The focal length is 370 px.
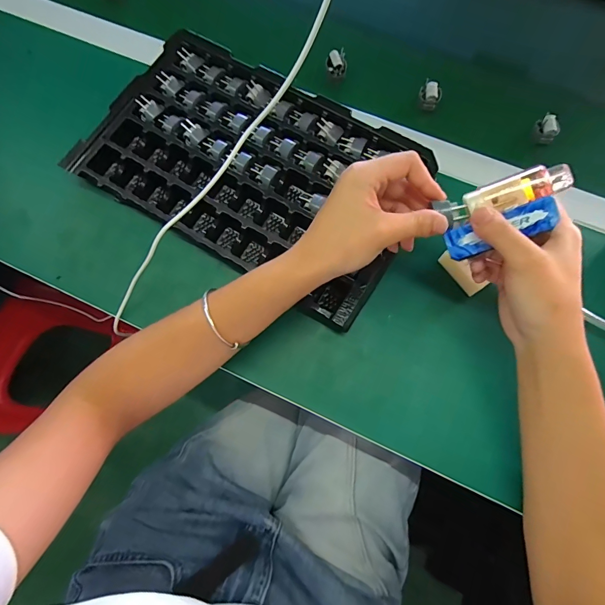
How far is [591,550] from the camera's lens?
0.857ft

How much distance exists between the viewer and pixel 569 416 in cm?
26.7

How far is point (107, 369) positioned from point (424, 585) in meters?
0.921

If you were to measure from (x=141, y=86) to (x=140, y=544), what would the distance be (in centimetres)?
51.0

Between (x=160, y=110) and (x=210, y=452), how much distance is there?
409 millimetres

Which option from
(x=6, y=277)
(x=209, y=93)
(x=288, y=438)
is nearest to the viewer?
(x=209, y=93)

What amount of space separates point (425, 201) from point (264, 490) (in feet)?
1.240

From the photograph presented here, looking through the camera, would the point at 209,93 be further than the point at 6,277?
No

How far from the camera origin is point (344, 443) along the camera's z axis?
0.433 meters

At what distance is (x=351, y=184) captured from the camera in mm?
285

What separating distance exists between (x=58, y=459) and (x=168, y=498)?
0.196 meters

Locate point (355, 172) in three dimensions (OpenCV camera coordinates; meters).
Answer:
(0.041, -0.099, 0.282)

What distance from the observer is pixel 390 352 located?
368 millimetres

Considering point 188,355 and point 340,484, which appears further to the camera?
point 340,484

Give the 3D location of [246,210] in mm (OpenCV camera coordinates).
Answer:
(-63, -103, 413)

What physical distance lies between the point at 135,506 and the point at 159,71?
1.666 feet

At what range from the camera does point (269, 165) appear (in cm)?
40.7

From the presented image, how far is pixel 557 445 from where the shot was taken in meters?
0.273

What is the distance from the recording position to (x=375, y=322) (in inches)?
14.78

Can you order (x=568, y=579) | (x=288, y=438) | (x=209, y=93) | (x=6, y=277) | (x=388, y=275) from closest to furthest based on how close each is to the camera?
(x=568, y=579)
(x=388, y=275)
(x=209, y=93)
(x=288, y=438)
(x=6, y=277)

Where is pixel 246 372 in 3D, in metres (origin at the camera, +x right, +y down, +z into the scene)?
(-0.055, 0.068, 0.359)

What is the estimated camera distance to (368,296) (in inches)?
15.05
